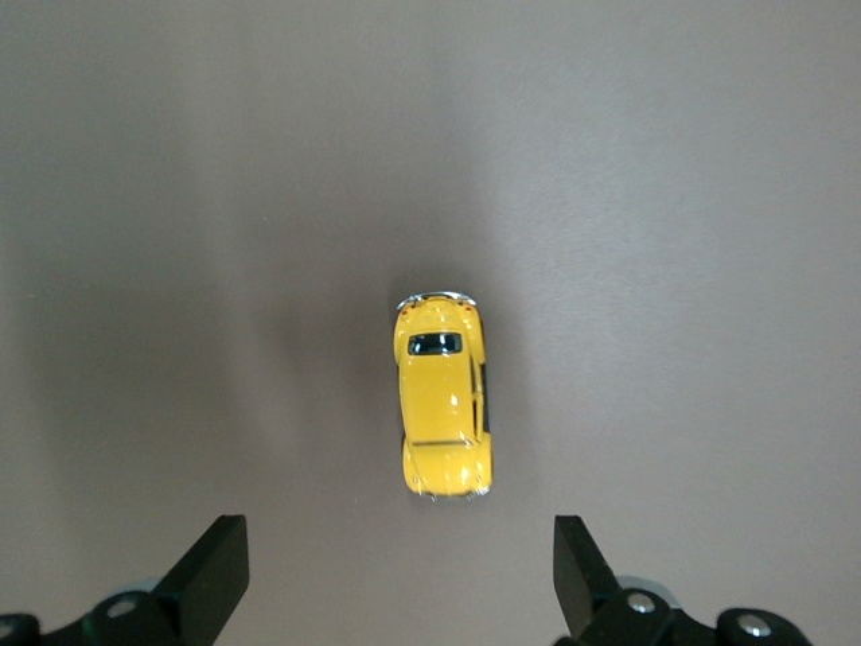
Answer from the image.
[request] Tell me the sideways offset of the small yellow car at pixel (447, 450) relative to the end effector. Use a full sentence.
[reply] Measured sideways from the fingers, the position of the small yellow car is 1.6 cm right.
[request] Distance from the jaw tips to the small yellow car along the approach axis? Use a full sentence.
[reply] Looking down the gripper's axis, the fingertips are behind the small yellow car by 9.1 cm.
